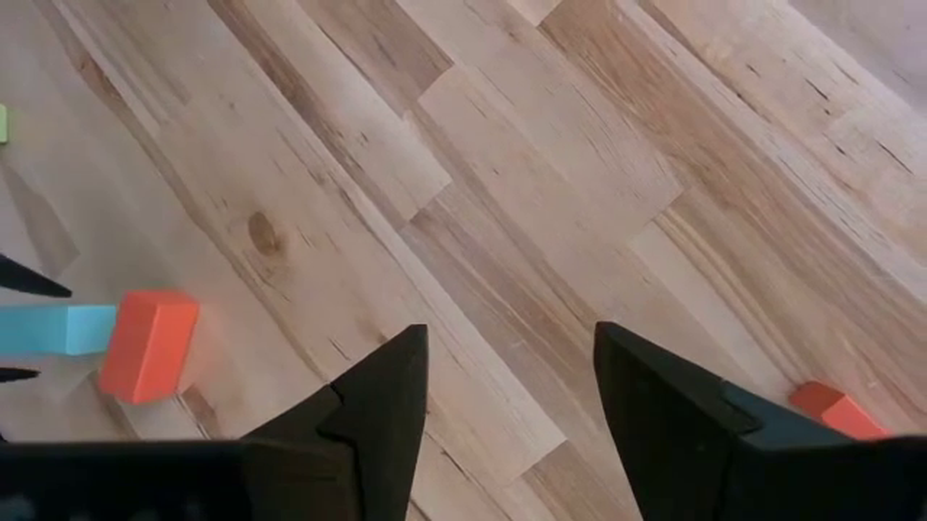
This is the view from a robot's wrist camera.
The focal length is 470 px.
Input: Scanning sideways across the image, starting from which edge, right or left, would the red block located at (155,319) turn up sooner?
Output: left
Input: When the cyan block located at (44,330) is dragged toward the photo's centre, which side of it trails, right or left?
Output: left
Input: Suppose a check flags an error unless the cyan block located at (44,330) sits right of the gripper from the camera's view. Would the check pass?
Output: no
